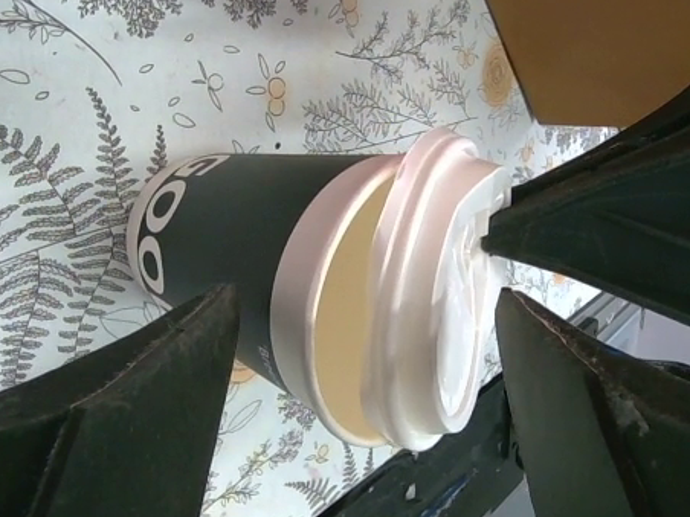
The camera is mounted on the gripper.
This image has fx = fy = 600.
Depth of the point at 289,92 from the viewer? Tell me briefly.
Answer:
Roughly 26.1 centimeters from the viewpoint.
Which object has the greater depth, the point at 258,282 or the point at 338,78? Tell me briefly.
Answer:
The point at 338,78, by depth.
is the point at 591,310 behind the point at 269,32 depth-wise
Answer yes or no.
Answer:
Yes.
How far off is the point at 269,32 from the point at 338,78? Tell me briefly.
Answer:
Estimated: 4.6 centimeters.
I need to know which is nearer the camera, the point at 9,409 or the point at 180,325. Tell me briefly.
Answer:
The nearer one is the point at 9,409.
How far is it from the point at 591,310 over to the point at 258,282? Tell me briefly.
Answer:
Around 56.0 centimeters.
